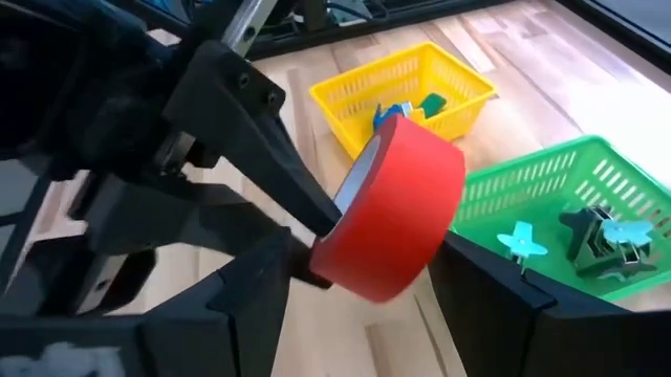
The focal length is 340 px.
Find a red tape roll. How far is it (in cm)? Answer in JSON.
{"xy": [396, 199], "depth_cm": 9.2}
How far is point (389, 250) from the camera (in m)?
0.094
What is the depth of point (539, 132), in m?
0.354
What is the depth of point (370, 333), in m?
0.254
